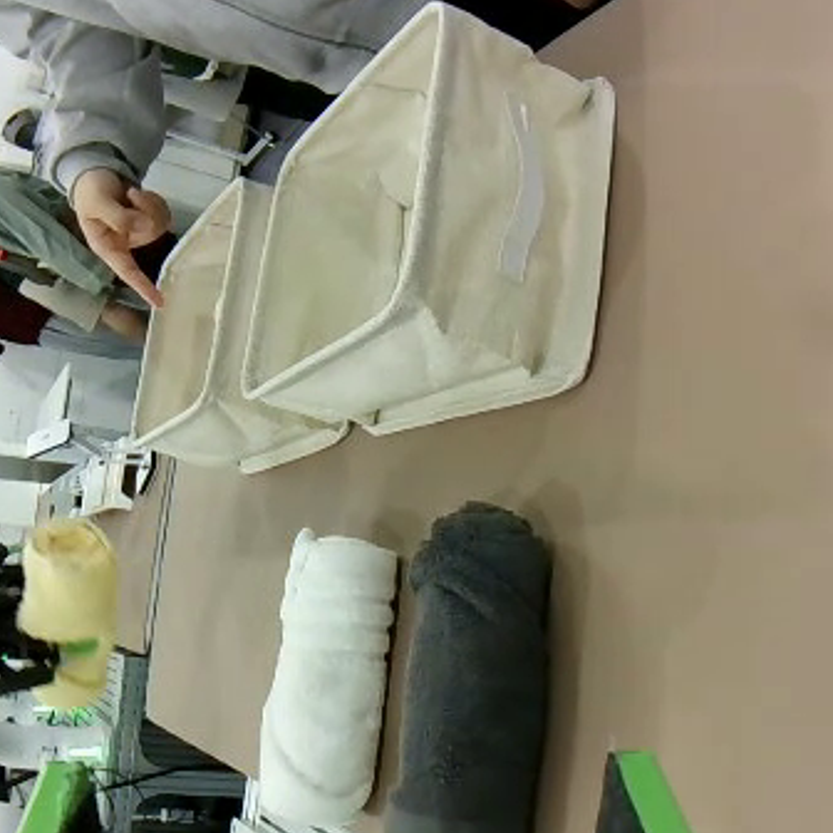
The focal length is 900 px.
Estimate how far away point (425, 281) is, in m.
0.455
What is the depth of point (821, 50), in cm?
37.1
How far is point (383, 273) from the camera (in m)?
0.735
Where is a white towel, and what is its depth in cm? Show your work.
Location: (335, 673)
Edge pixels: (305, 824), (351, 538)
Apparent size = sqrt((351 - 305)**2 + (824 - 538)**2) = 290 px
Actual size ~ 20.9 cm
Depth = focal length * actual size / apparent size = 900 * 20.9 / 290 = 64.9 cm
